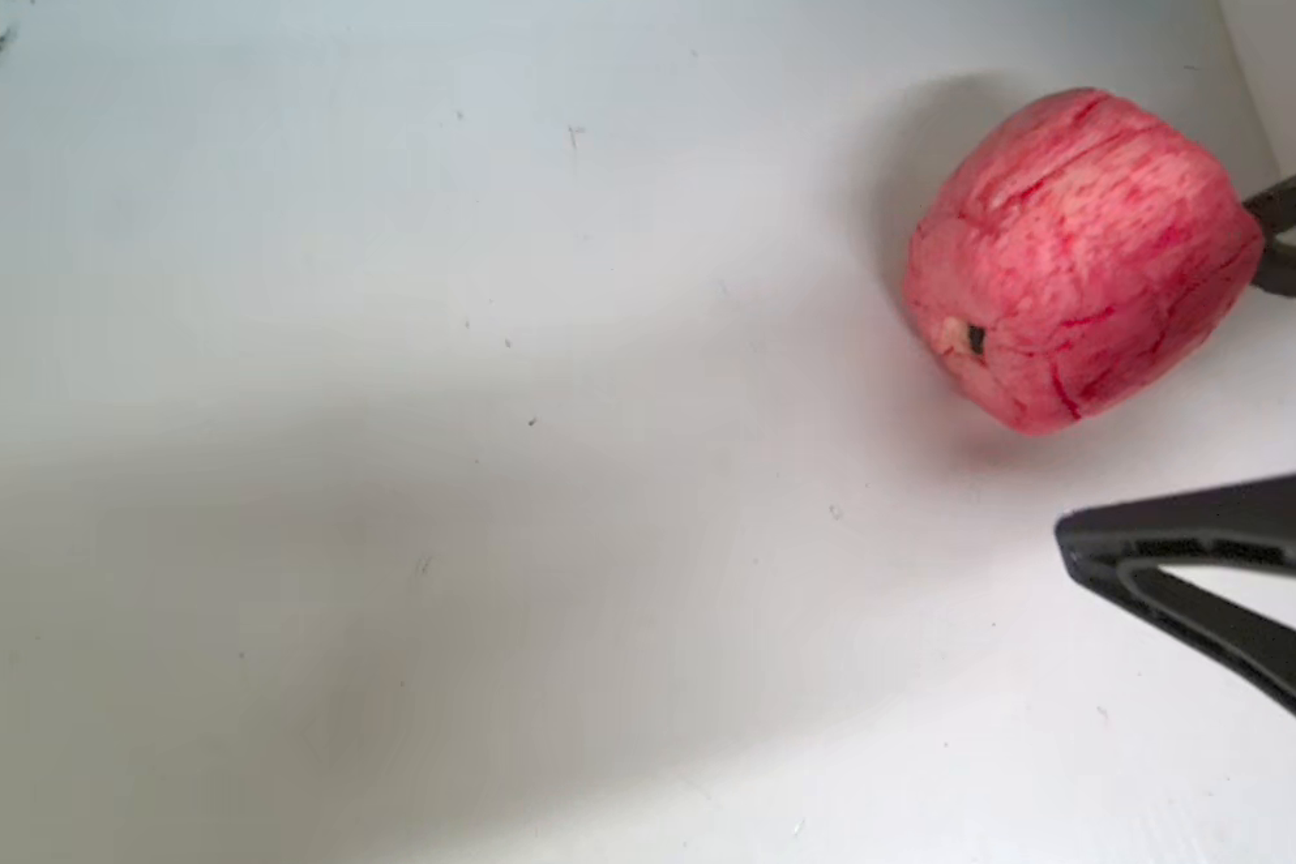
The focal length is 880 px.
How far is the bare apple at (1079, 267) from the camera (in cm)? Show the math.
Physical span ≈ 6.3 cm
Edges: (968, 155), (1176, 364)
Span in pixels = √((1176 − 968)² + (364 − 155)²) = 295 px
Distance from the camera = focal length × physical span ÷ span in pixels = 880 × 6.3 ÷ 295 = 18.8 cm
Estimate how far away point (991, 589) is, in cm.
21.8
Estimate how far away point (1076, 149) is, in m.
0.187
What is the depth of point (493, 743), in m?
0.184
